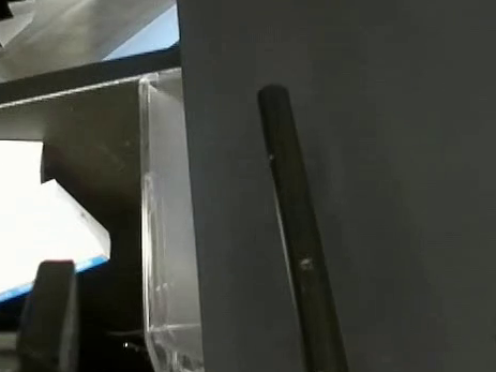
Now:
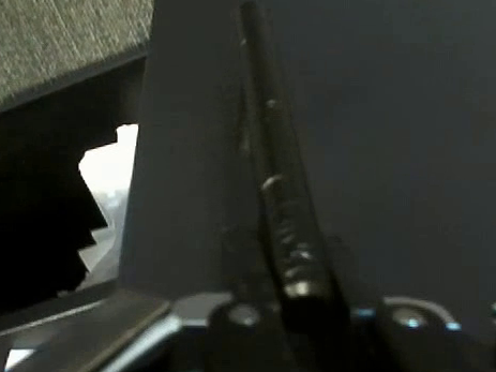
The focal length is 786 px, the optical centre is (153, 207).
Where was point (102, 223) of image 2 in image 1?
out of view
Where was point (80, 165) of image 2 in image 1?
out of view
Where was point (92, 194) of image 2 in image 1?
out of view
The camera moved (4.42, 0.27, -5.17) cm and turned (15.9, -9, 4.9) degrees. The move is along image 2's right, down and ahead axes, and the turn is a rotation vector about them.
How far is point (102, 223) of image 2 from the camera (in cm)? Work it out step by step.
In image 1: out of view, so can't triangulate
Depth by eye ≈ 90.5 cm
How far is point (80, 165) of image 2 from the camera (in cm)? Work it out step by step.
In image 1: out of view, so can't triangulate
Depth by eye ≈ 86.5 cm
